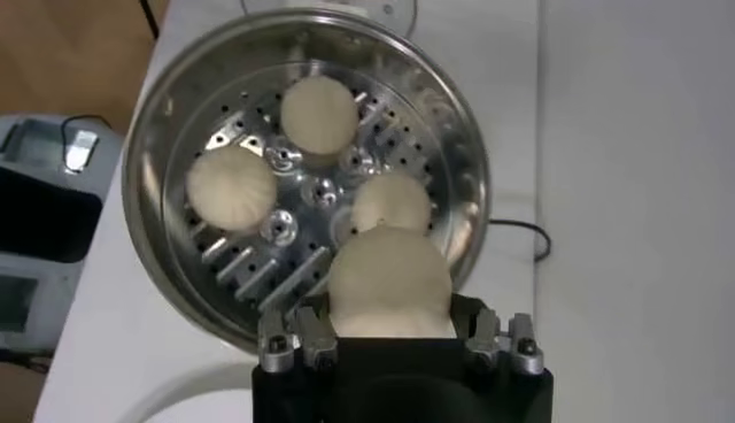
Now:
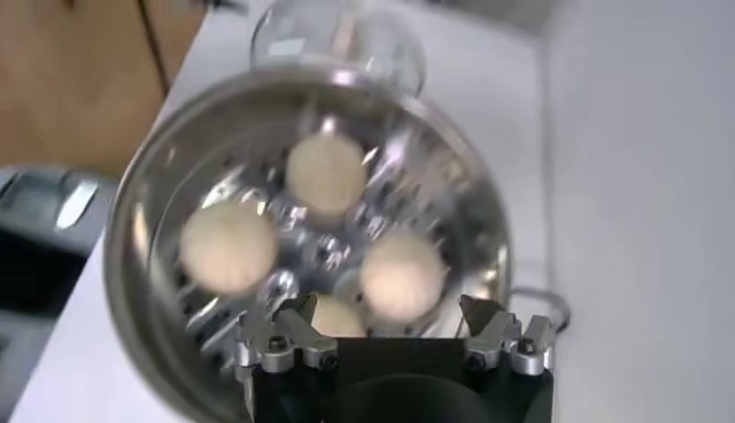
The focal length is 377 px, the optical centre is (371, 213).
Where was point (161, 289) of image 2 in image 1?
[175, 230]
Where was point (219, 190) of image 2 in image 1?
[219, 137]
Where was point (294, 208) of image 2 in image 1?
[290, 152]
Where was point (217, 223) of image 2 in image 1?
[220, 168]
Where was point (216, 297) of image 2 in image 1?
[225, 235]
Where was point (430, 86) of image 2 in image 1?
[424, 19]
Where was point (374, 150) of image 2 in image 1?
[365, 91]
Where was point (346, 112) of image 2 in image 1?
[336, 53]
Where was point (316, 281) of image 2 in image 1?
[313, 218]
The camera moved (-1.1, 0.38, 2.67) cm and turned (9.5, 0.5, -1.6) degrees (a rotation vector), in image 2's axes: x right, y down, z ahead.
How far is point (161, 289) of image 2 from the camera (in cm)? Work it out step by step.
Match in image 1: (175, 230)
Lens distortion: small
Corrected for the turn = (175, 230) rotated by (-9.5, -0.5, 1.6) degrees = (165, 288)
Disparity in x = 165 − 161 = 4 px, too small to triangulate
Estimated depth ≈ 29.9 cm
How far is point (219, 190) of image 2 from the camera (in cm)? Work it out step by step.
Match in image 1: (219, 137)
Lens distortion: small
Corrected for the turn = (219, 137) rotated by (-9.5, -0.5, 1.6) degrees = (220, 196)
Disparity in y = 196 − 190 = 6 px, too small to triangulate
Estimated depth ≈ 34.8 cm
